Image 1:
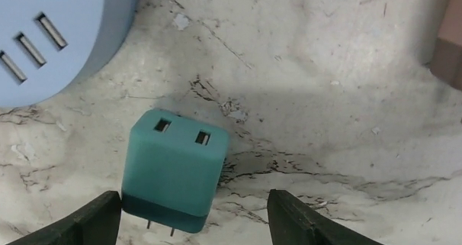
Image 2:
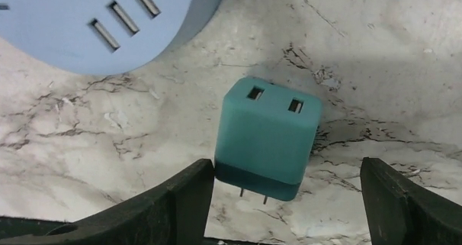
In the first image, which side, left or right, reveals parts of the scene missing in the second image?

right

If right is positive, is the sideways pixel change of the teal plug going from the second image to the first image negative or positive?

negative

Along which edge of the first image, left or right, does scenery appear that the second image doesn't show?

right

